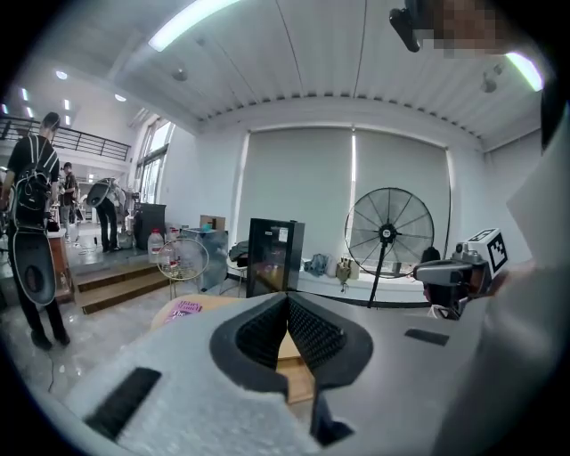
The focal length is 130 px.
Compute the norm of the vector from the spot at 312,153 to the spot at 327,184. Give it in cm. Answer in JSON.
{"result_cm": 55.9}
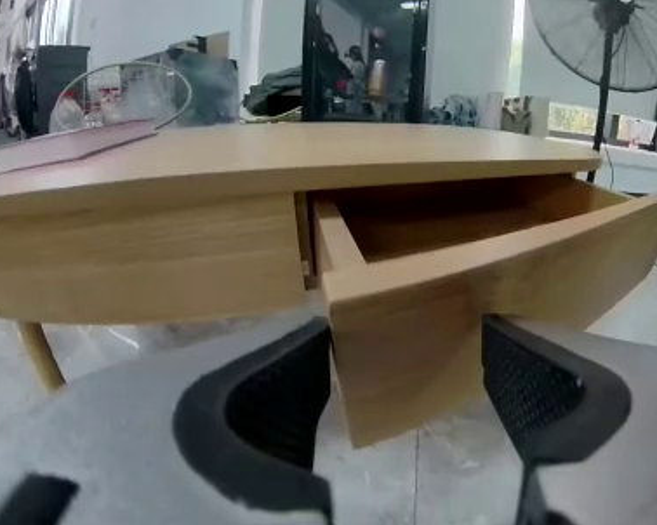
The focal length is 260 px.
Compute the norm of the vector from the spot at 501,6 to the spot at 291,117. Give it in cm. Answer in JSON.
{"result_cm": 152.0}
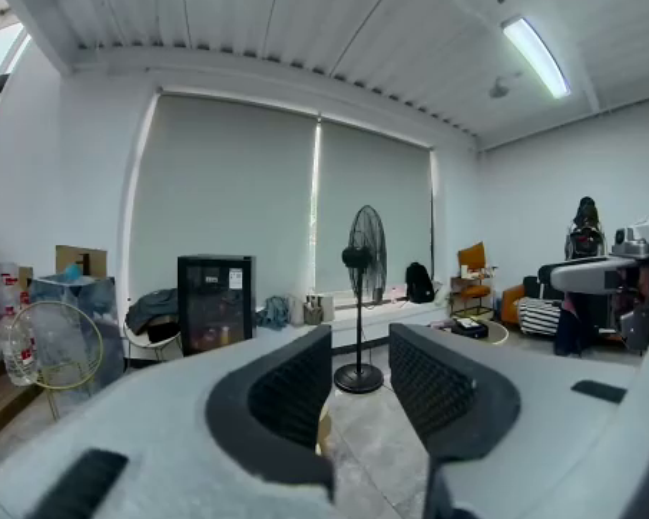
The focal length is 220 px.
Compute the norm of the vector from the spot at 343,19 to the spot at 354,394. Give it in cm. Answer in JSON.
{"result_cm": 301.8}
